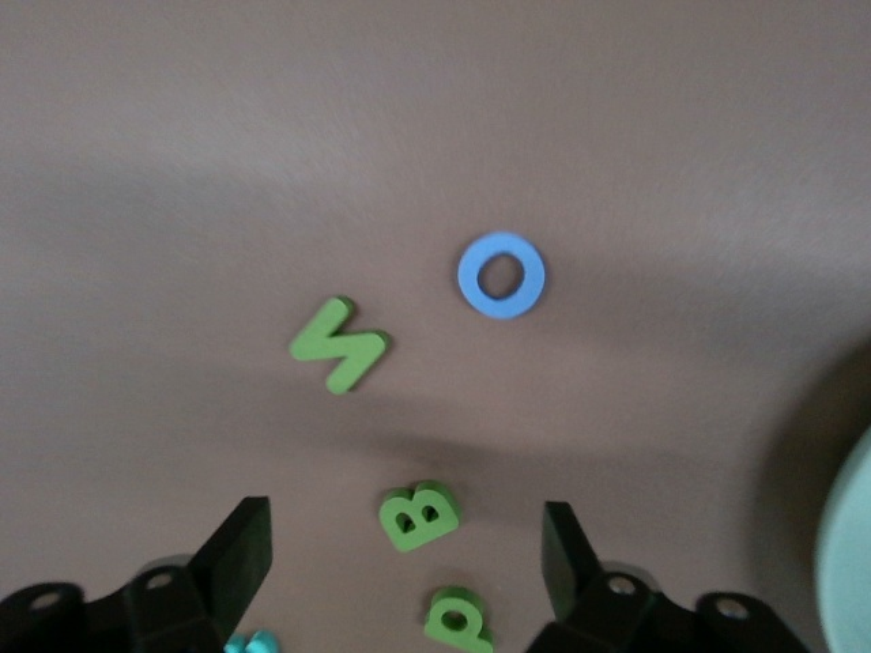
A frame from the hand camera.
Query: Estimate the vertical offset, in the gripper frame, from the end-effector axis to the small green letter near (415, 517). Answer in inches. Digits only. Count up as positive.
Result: -0.9
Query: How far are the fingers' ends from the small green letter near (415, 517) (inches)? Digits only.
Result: 2.5
